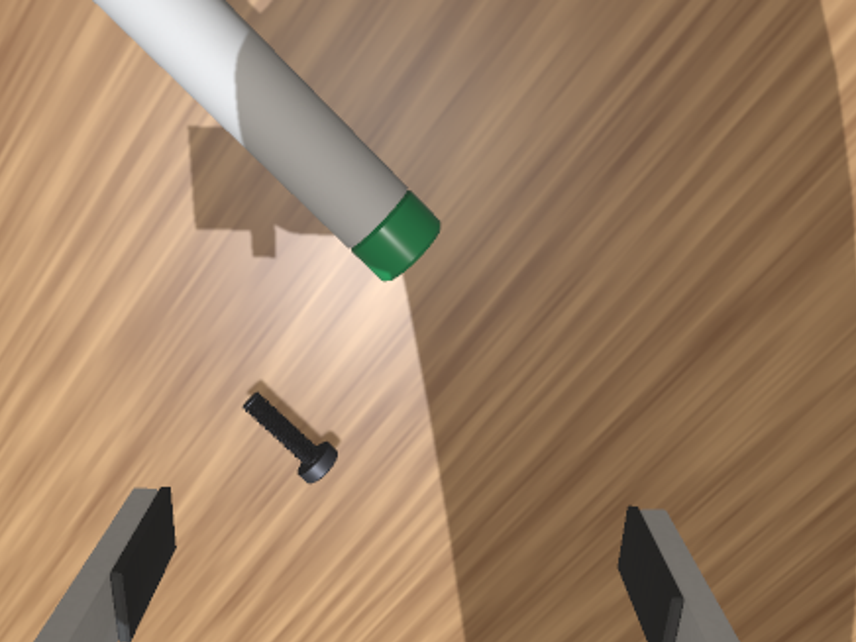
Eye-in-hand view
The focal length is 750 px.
The marker near (x=283, y=126) sits on which side of the fingers, left or right?
Answer:
Left
I want to point straight at the marker near (x=283, y=126). In my camera view, up or down?
Answer:
Up
Fingertips to the bolt near (x=293, y=438): how far? Give it in cm.
Answer:
About 8.8 centimeters
The spot at pixel (x=588, y=379) within 15 centimeters of the fingers' ends? Return a boolean.
Answer:
True
How far to go forward till I'm level with the marker near (x=283, y=126)? Give it in cm.
Answer:
About 6.8 centimeters
